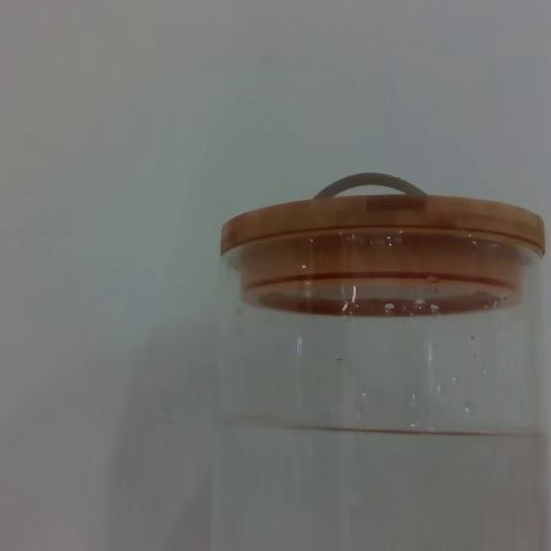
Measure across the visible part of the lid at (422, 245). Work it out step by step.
Physical span ≈ 13.5 cm
Edges: (221, 241), (544, 249)
Apparent span = √((544 - 221)² + (249 - 241)²) = 323 px
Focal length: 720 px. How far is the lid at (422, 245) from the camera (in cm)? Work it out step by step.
Distance from the camera = focal length × physical span / apparent span = 720 × 13.5 / 323 = 30.1 cm
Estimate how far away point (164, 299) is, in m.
0.433
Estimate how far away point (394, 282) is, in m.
0.281
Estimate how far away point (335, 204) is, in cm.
28.4
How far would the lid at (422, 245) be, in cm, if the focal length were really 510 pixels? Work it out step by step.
Distance from the camera = focal length × physical span / apparent span = 510 × 13.5 / 323 = 21.3 cm
